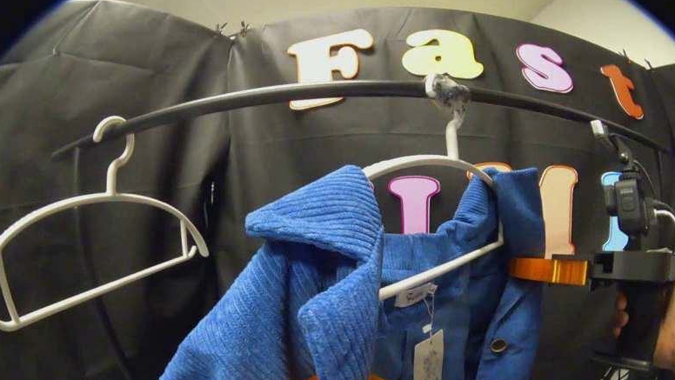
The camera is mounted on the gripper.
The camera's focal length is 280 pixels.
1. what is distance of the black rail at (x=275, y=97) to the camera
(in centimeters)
about 21.0cm
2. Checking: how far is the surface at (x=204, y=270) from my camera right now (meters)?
about 0.704m
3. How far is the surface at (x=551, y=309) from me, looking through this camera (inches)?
about 19.7in
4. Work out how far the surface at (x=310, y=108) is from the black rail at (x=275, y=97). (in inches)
about 22.6in
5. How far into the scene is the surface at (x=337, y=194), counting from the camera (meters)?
about 0.120m
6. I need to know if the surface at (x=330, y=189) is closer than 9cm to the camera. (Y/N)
N
